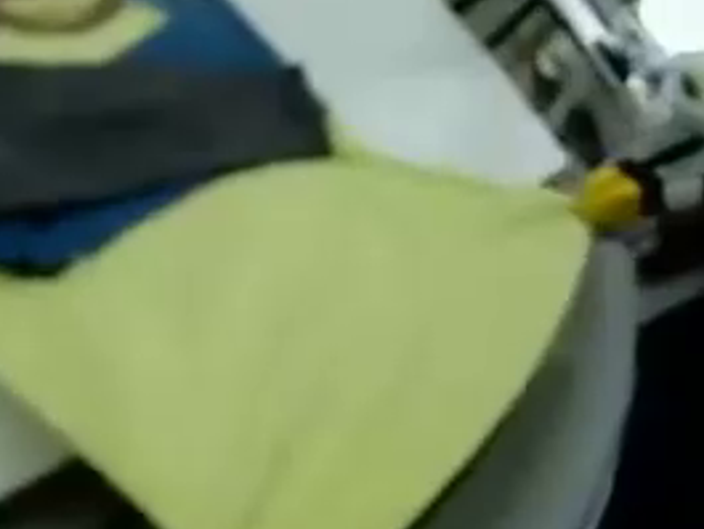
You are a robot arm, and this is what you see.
Question: Point [506, 78] farther than the yellow collar at [70, 41] by?
[A] 51.0 cm
[B] 123.7 cm
[C] 32.8 cm
[D] 79.5 cm
Answer: [A] 51.0 cm

Question: Point [625, 78] farther than point [41, 503] by?
[A] 112.0 cm
[B] 63.8 cm
[C] 36.3 cm
Answer: [B] 63.8 cm

Question: Point [556, 107] farther than point [646, 208] by?
[A] 108.6 cm
[B] 67.9 cm
[C] 277.8 cm
[D] 173.7 cm
Answer: [D] 173.7 cm

Question: Point [245, 139] farther than point [65, 118] by?
[A] 4.0 cm
[B] 7.0 cm
Answer: [B] 7.0 cm

Question: How far does the yellow collar at [70, 41] sit from point [556, 107]?
[A] 210.1 cm
[B] 120.5 cm
[C] 69.1 cm
Answer: [A] 210.1 cm

